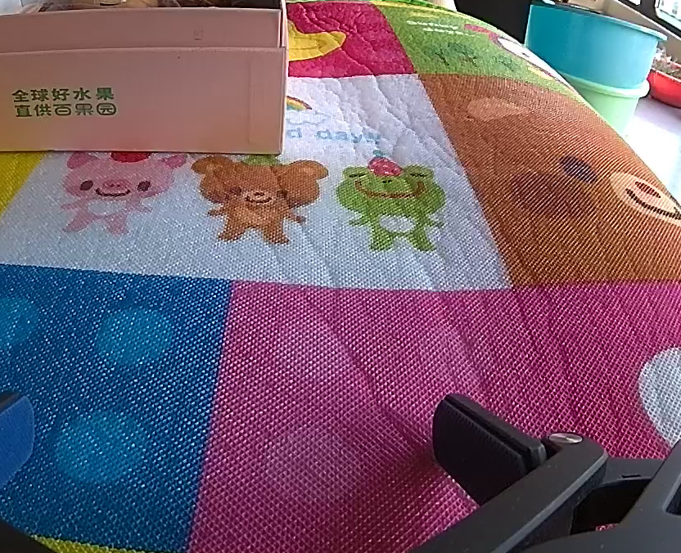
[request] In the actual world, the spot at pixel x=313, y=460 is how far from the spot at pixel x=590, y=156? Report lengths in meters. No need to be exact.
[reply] 0.22
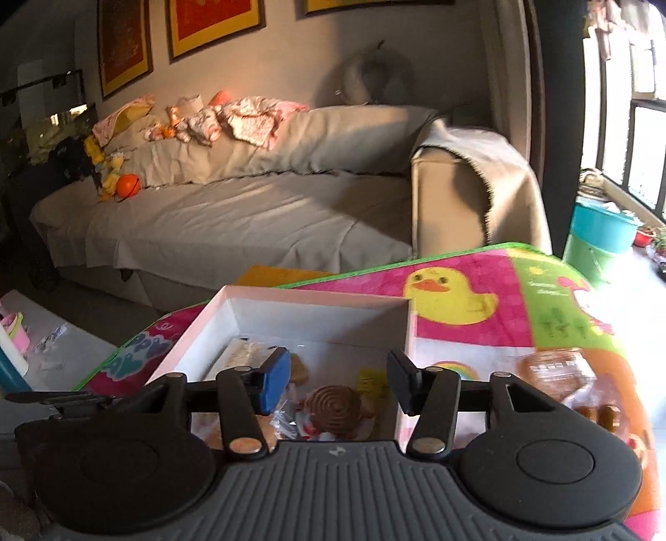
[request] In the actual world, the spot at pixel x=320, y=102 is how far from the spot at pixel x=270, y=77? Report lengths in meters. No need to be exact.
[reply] 0.32
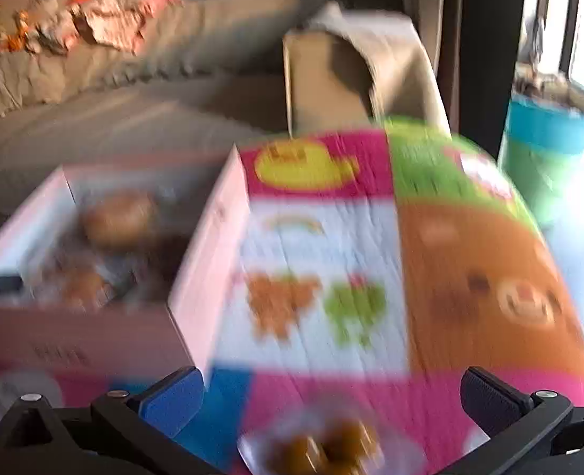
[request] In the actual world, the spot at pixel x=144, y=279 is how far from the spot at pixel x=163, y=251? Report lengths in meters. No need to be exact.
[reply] 0.03
